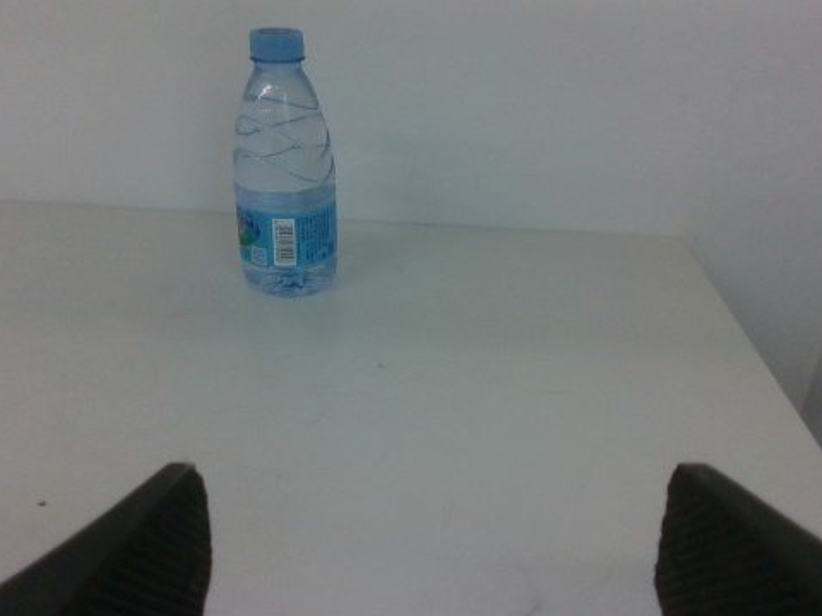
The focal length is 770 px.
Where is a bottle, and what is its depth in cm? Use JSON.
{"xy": [283, 156], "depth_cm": 48.0}
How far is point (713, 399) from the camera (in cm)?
43.4
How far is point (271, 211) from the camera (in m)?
0.493
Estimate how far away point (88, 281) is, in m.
0.537
